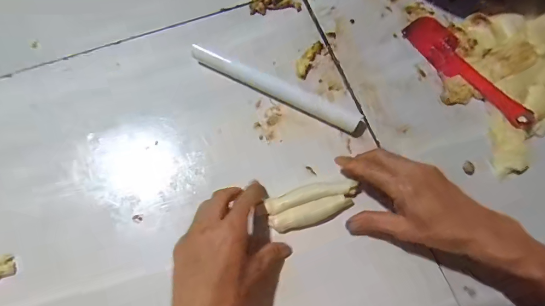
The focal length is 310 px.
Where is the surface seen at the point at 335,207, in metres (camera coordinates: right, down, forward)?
(0.072, 0.062, 0.349)

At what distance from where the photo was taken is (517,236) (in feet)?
0.898

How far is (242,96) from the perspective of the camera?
1.528 ft

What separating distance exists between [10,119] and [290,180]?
1.228 feet

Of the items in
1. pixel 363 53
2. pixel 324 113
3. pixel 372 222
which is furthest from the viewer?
pixel 363 53

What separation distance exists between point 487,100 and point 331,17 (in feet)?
0.777

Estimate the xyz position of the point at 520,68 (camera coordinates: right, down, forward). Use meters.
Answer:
(0.322, -0.110, 0.400)

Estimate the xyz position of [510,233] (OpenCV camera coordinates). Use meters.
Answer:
(0.212, 0.072, 0.275)

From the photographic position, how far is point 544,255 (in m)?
0.270

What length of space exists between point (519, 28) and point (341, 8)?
0.780ft

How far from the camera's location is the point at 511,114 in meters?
0.394

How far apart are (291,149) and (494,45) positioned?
0.312 m

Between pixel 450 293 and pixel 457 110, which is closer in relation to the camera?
pixel 450 293

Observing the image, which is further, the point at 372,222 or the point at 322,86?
the point at 322,86

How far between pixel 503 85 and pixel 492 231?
22.9 cm

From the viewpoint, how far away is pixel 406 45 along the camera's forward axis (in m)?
0.438

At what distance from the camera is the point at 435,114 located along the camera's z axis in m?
0.417

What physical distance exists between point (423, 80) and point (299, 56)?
17.2 centimetres

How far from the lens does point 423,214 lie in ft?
0.964

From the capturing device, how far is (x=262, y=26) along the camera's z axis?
438mm

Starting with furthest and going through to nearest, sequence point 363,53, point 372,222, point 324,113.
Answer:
point 363,53 → point 324,113 → point 372,222

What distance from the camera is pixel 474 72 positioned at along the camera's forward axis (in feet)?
1.346

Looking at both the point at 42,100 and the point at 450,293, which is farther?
the point at 42,100
